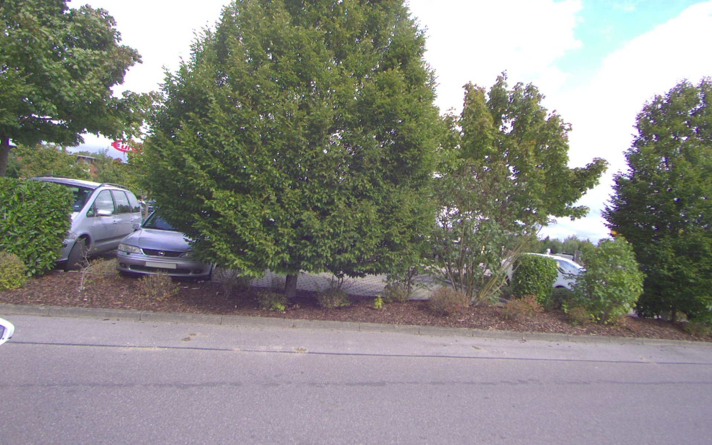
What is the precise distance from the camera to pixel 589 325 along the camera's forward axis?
24.3ft

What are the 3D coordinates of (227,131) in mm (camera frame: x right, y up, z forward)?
(-1638, 1227, 4612)

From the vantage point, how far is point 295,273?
202 inches

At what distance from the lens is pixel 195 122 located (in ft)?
15.2

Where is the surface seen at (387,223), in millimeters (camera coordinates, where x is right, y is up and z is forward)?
(482, 138, 5865)

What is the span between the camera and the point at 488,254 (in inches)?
272

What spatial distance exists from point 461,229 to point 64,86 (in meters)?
9.14

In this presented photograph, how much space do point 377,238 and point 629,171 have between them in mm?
7962

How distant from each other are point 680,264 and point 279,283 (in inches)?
351

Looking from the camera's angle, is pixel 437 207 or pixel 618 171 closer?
pixel 437 207

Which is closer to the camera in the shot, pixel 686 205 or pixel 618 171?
pixel 686 205

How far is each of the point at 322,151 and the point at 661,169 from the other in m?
8.33

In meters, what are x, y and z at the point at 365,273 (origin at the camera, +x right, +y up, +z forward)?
(0.13, -0.70, 6.51)

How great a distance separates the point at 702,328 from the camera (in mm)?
8224

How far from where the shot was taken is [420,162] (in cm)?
580

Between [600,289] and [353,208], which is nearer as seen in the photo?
[353,208]

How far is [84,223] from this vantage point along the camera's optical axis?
6.92 metres

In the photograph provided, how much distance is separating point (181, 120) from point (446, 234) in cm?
443

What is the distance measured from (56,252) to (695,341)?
1203cm

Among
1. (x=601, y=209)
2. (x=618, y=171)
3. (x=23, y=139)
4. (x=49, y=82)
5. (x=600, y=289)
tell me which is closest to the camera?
(x=600, y=289)

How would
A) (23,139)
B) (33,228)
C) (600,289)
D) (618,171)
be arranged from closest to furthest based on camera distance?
(33,228) → (600,289) → (23,139) → (618,171)

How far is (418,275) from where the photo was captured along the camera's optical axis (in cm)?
812

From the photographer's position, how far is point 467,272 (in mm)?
7744
